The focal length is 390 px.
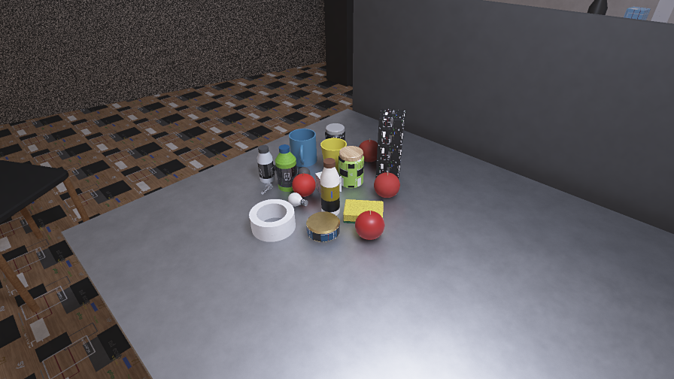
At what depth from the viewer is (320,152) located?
4.325 feet

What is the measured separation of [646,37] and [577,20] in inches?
5.99

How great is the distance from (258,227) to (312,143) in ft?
1.239

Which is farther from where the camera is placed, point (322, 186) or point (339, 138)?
point (339, 138)

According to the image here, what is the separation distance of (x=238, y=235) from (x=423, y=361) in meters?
0.532

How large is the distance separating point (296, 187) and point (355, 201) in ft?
0.570

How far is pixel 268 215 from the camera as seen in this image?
40.37 inches

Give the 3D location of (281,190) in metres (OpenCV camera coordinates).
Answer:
(-0.163, 0.003, 1.135)

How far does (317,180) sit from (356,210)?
17.4 cm

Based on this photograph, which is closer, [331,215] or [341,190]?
[331,215]

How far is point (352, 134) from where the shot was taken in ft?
4.672

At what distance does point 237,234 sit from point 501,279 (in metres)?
0.634

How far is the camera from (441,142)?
139.7 cm

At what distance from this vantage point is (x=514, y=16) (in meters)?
1.048

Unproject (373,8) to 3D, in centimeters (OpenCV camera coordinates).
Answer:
(12.9, -63.9, 136.3)

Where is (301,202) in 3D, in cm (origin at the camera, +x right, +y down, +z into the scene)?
(-9.7, 3.6, 105.1)

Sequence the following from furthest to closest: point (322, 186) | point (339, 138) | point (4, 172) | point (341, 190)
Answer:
point (4, 172)
point (339, 138)
point (341, 190)
point (322, 186)

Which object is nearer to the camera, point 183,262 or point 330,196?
point 183,262

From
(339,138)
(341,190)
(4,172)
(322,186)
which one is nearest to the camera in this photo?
(322,186)

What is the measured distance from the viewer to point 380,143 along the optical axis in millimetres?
1100

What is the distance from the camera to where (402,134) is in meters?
1.071

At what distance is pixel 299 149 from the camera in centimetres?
120.5

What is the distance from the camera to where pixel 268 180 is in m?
1.165
